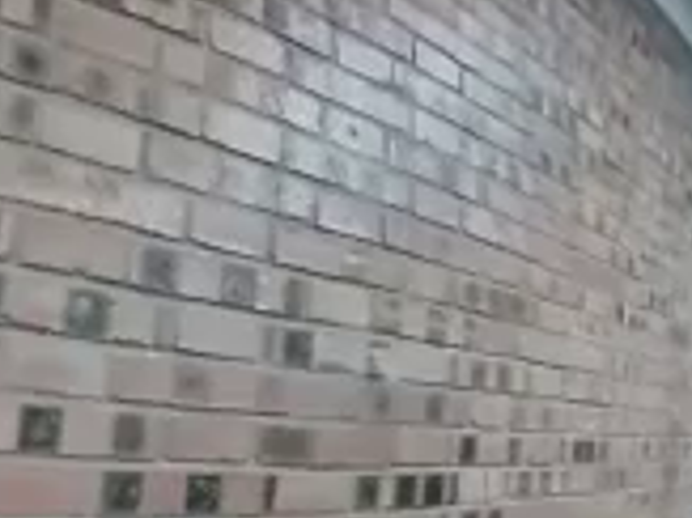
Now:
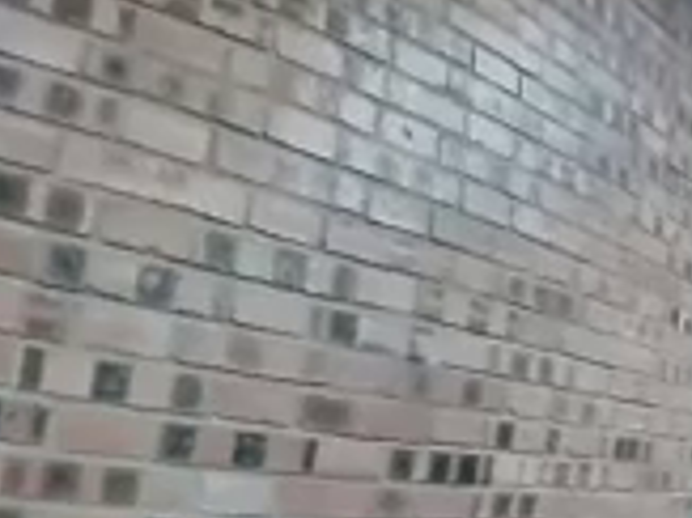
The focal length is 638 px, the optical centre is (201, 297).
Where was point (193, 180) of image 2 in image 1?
[125, 189]
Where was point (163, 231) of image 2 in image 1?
[92, 249]
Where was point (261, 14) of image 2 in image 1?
[192, 2]
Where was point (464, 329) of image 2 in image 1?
[423, 340]
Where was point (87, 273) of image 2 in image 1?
[4, 303]
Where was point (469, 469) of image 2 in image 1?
[434, 489]
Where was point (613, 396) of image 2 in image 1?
[568, 399]
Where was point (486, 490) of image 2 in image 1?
[452, 509]
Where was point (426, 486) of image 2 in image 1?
[393, 512]
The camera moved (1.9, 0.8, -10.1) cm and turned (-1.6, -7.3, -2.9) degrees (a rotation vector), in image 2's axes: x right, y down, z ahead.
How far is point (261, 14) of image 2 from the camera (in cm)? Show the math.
Match in image 1: (192, 2)
Lens distortion: too large to triangulate
Depth ≈ 81.3 cm
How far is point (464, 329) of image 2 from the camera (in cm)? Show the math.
Match in image 1: (423, 340)
Lens distortion: too large to triangulate
Depth ≈ 95.6 cm
